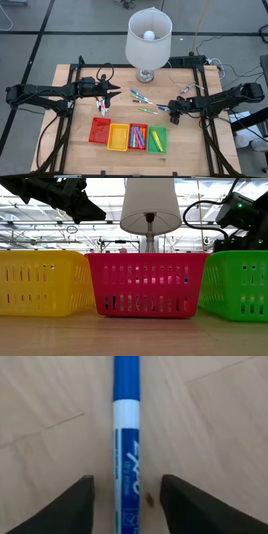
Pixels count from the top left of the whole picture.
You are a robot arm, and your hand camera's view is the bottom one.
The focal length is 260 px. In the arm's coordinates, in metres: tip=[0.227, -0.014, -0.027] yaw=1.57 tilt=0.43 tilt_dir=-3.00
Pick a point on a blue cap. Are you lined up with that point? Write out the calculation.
Blue cap: pixel (127, 364)
Spot straight below the gripper: (127, 484)
Error right in the image ~ -0.001 m
Error up in the image ~ 0.044 m
Image right, in the arm's axes = (cos(yaw), sin(yaw)) = (cos(1.57), sin(1.57)) = (0.001, 1.000)
Image up, in the arm's axes = (-sin(yaw), cos(yaw)) = (-1.000, 0.001)
Move = error right * image right + error up * image up = -0.001 * (0.001, 1.000) + 0.044 * (-1.000, 0.001) = (-0.044, -0.001) m
Goal = tip + move = (0.227, -0.014) + (-0.044, -0.001) = (0.183, -0.015) m
Length of the move = sqrt((-0.044)**2 + (-0.001)**2) = 0.044 m
Lined up (within 0.02 m)? 0.044 >= 0.02, so no
